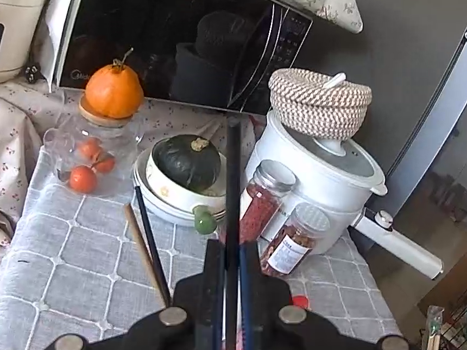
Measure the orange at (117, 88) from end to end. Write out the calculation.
Real span ≈ 7.7 cm
Edge pixels: (98, 117), (131, 68)
Span in pixels = √((131 − 98)² + (117 − 68)²) = 59 px
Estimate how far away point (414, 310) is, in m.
1.053
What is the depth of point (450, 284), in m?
0.974
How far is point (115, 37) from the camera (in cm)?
45.7
